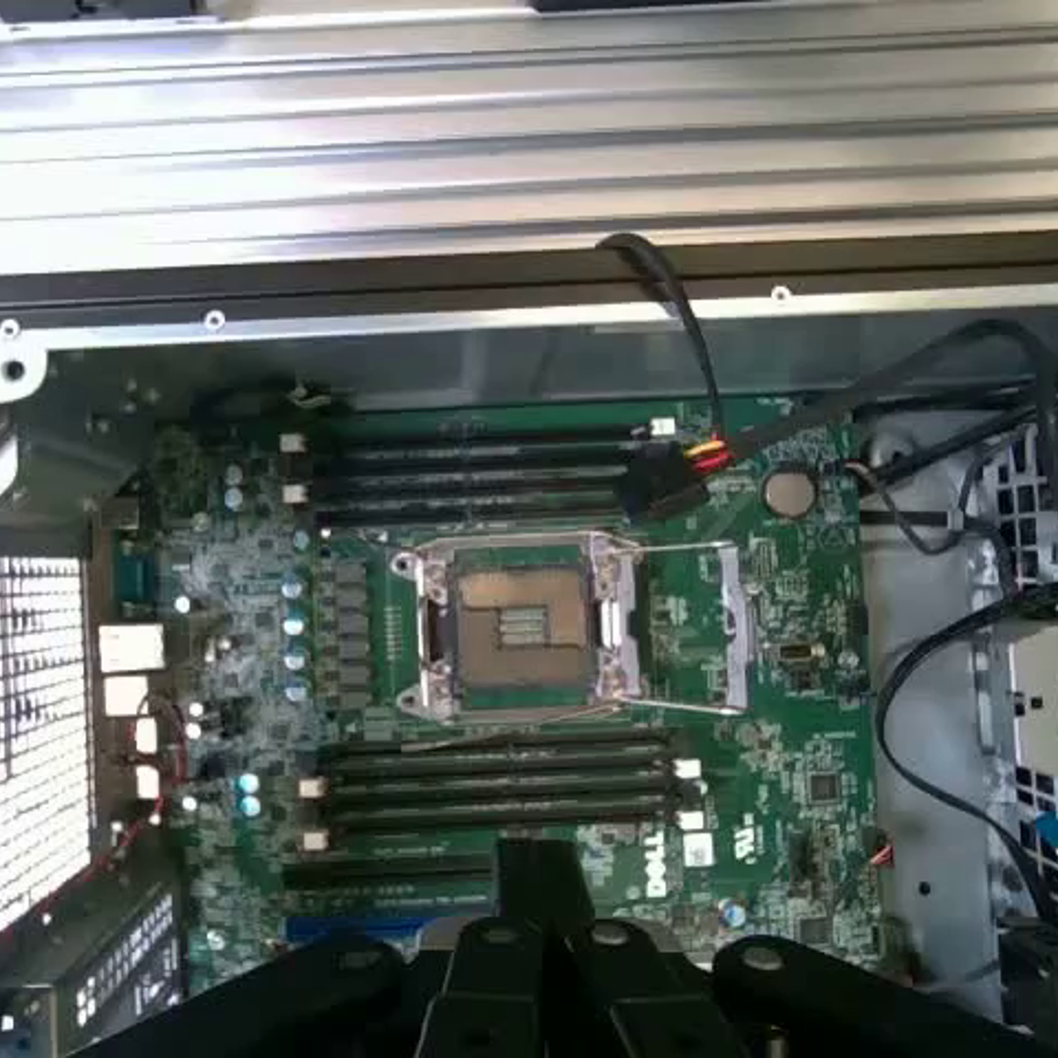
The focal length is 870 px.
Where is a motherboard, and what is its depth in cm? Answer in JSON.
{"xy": [439, 655], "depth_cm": 35.8}
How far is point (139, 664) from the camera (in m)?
0.329
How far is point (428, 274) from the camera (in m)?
0.210
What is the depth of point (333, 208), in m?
0.382
